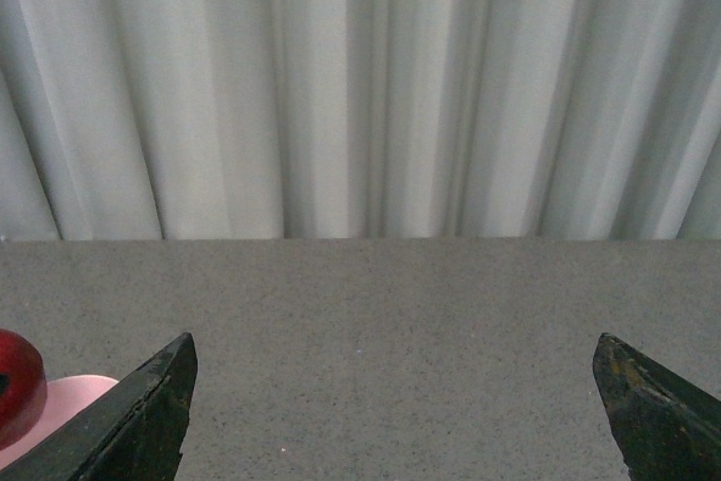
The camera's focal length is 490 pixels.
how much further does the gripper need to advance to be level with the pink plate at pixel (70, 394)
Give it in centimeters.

20.5 cm

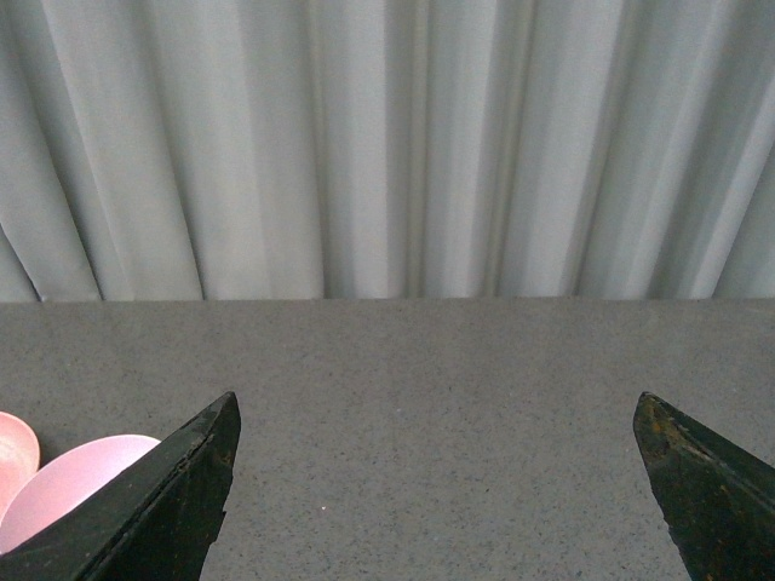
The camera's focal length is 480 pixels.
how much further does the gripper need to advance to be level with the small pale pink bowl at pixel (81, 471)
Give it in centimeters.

19.1 cm

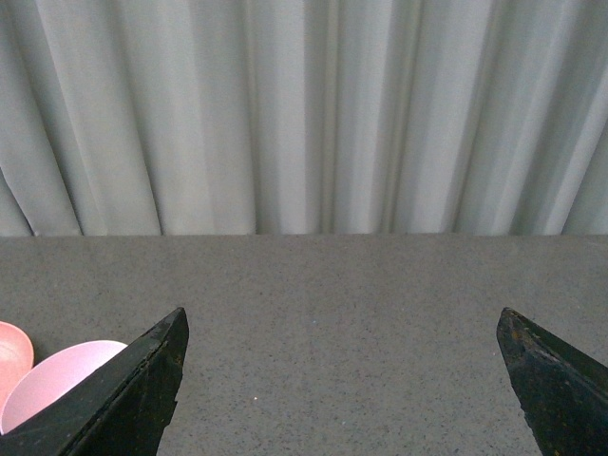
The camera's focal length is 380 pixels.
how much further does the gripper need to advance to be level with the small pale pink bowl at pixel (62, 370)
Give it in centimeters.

19.0 cm

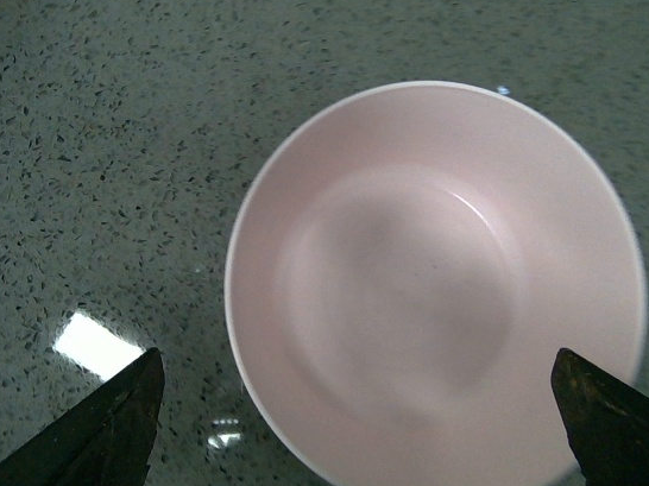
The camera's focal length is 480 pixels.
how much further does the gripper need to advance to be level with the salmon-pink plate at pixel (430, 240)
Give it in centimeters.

7.7 cm

